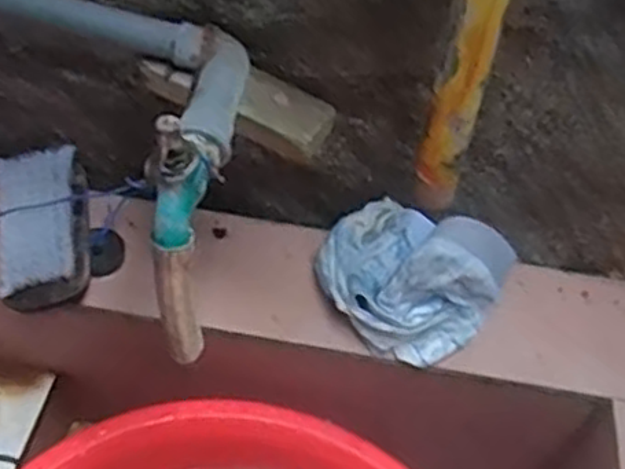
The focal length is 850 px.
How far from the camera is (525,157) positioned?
0.583 meters

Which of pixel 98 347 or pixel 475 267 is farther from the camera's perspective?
pixel 98 347

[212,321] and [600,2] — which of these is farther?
[212,321]

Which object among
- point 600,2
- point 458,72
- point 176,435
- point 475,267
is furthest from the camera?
point 176,435

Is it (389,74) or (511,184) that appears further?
(511,184)

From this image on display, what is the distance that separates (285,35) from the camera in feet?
1.721

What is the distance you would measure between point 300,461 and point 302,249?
0.159 meters

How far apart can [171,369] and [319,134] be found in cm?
29.7

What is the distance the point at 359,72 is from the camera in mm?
547

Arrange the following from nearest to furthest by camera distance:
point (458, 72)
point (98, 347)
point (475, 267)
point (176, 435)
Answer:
point (458, 72) → point (475, 267) → point (176, 435) → point (98, 347)

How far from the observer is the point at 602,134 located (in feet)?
1.844

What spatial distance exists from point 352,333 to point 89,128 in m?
0.247

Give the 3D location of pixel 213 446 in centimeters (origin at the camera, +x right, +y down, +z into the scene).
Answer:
(-7.3, 15.6, 63.3)

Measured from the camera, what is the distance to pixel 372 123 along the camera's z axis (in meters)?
0.583

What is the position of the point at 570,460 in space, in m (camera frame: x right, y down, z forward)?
(0.189, 0.165, 0.642)

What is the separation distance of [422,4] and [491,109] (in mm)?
95

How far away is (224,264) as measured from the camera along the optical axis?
63.2cm

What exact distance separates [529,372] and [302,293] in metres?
0.165

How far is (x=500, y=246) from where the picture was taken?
1.964 feet

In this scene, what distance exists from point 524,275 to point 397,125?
0.160m

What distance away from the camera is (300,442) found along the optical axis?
63.3cm

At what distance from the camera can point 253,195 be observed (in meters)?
0.662

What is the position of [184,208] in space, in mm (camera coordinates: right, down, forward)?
(-63, -13, 414)
